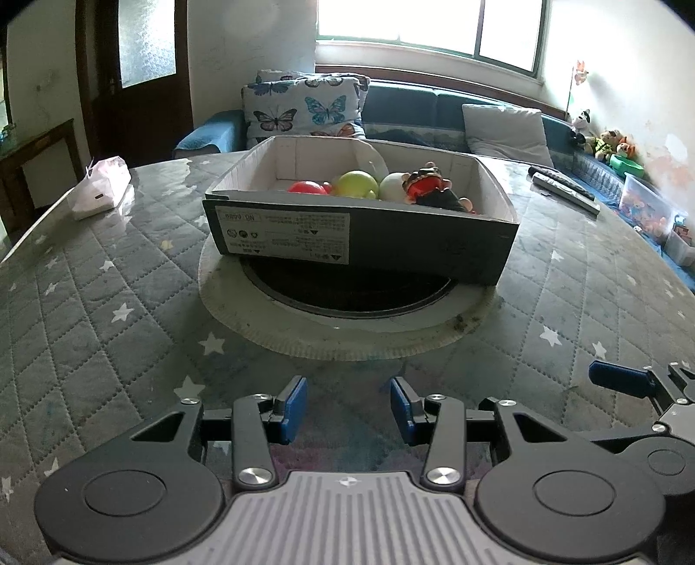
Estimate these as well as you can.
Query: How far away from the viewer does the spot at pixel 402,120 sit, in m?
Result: about 1.692 m
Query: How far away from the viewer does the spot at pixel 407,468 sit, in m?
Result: about 0.167 m
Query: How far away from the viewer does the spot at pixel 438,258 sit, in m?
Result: about 0.270 m
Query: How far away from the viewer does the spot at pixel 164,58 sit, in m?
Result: about 1.463 m
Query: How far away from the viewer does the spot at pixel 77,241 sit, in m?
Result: about 0.323 m
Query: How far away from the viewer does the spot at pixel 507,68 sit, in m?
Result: about 2.071 m
